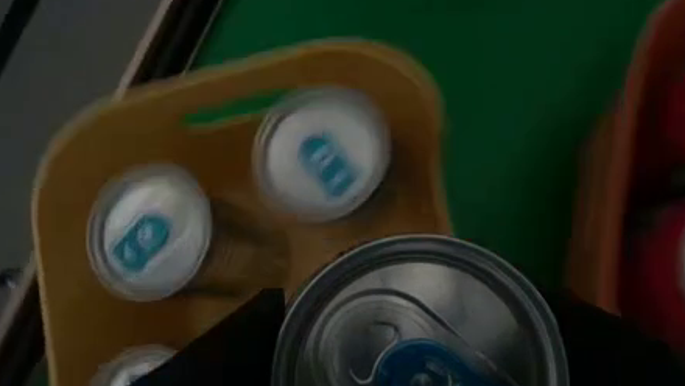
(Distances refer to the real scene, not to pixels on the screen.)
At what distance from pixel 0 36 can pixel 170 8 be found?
1378mm

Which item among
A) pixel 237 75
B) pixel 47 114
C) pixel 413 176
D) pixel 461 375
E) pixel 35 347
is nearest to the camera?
pixel 461 375

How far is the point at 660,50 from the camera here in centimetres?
21.8

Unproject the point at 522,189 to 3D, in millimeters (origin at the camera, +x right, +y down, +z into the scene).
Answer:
(114, -2, 318)

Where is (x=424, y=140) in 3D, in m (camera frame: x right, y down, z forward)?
(0.038, -0.024, 0.238)

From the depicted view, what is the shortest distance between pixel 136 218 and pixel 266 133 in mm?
63

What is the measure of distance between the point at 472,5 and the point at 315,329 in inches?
12.45

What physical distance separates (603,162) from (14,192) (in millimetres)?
1475

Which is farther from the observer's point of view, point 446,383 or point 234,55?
point 234,55

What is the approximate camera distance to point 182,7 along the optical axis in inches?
14.11

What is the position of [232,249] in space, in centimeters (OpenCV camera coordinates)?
(-5.1, 2.7, 23.3)

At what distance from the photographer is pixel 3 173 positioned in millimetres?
1344

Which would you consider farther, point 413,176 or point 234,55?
point 234,55

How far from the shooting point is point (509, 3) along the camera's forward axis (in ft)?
1.128

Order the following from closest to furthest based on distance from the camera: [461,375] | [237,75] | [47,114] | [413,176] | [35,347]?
[461,375] < [237,75] < [413,176] < [35,347] < [47,114]

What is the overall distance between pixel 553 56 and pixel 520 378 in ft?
0.978

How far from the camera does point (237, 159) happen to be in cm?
28.3

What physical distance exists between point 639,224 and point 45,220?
263mm

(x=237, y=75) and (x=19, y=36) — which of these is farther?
(x=19, y=36)

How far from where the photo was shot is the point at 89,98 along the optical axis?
53.06 inches

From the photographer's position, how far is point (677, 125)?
207 millimetres

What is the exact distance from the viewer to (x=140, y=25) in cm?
136.5

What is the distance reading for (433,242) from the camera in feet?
0.295
